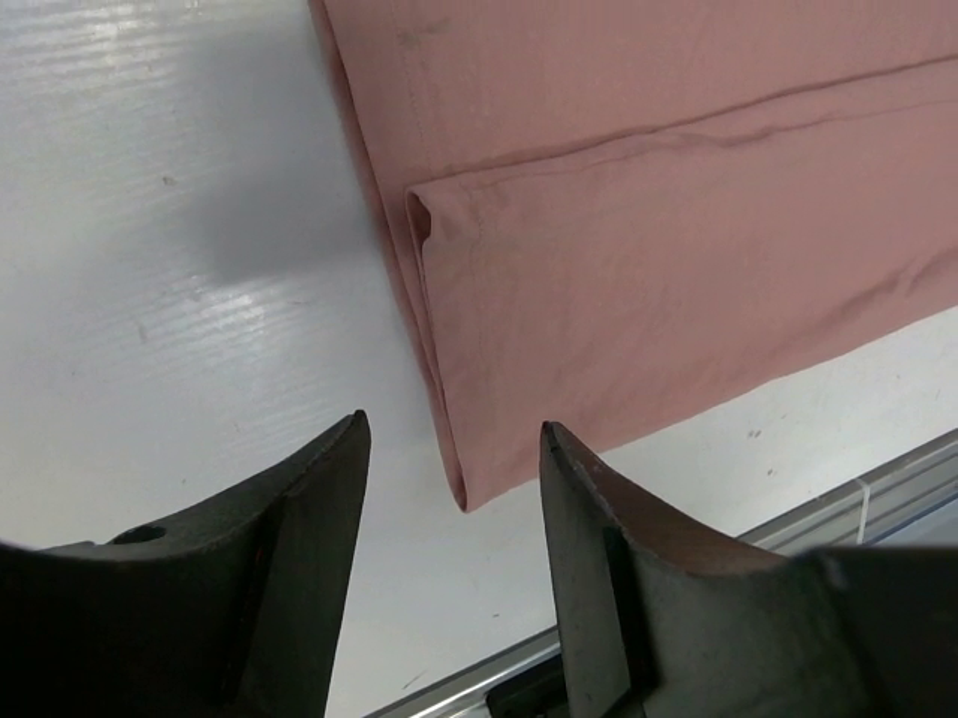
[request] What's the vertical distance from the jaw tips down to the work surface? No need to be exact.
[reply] 92 mm
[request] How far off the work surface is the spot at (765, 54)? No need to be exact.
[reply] 0 mm
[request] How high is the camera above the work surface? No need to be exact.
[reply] 211 mm
